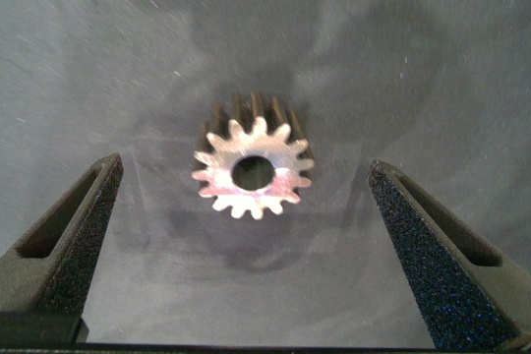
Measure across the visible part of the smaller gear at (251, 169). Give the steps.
Physical size ≈ 4.2 cm
Edge pixels: (248, 210), (259, 96)
Size in pixels = sqrt((259 - 248)^2 + (210 - 96)^2) = 115 px
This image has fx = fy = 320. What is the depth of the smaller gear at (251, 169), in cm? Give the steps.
Depth = focal length * physical size / size in pixels = 320 * 4.2 / 115 = 11.7 cm
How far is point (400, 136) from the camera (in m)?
0.129
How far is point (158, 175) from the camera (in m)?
0.142
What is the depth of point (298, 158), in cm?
10.8
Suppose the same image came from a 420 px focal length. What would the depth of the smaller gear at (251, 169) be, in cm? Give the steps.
Depth = focal length * physical size / size in pixels = 420 * 4.2 / 115 = 15.3 cm
